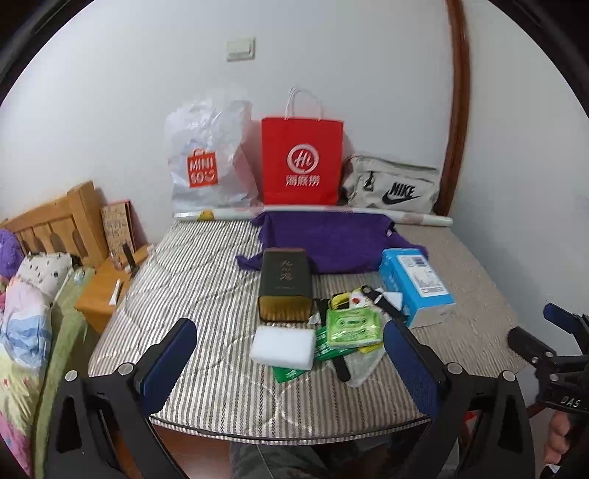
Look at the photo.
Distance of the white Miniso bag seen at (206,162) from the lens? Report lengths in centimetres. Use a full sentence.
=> The white Miniso bag seen at (206,162) sits 52.1 centimetres from the camera.
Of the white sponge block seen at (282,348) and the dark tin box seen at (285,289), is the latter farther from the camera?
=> yes
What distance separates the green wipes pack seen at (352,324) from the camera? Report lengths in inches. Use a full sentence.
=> The depth of the green wipes pack seen at (352,324) is 11.0 inches.
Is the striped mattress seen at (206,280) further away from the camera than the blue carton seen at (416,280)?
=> yes
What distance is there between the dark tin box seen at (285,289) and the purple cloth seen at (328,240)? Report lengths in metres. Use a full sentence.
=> The straight-line distance between the dark tin box seen at (285,289) and the purple cloth seen at (328,240) is 0.253 metres.
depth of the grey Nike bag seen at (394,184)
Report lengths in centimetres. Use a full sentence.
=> Looking through the camera, the grey Nike bag seen at (394,184) is about 61.1 centimetres away.
